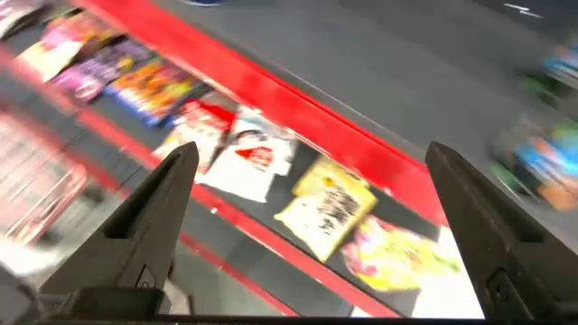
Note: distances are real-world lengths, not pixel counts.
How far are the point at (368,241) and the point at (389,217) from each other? about 18.2cm
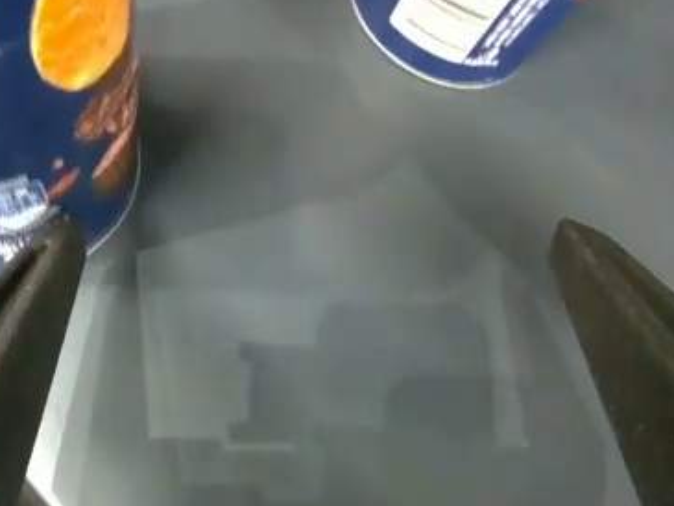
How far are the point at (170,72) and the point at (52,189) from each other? about 7.3cm
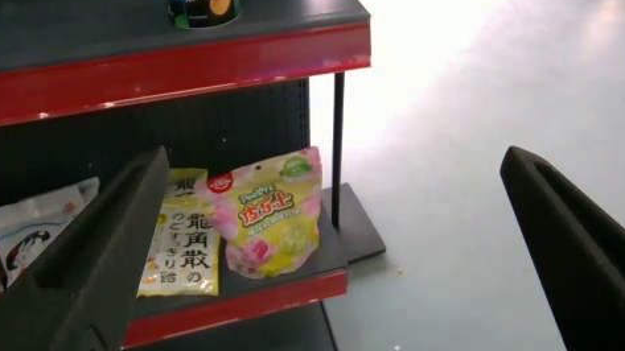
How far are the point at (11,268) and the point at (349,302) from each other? about 94.2cm
